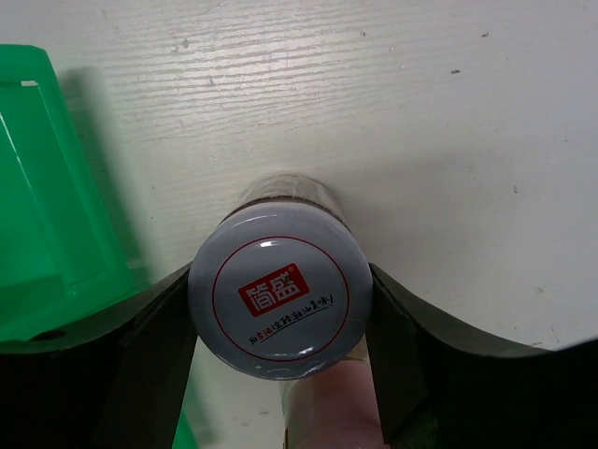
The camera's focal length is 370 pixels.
The white-lidded jar sits 113 millimetres from the camera.
The width of the white-lidded jar is 58 millimetres.
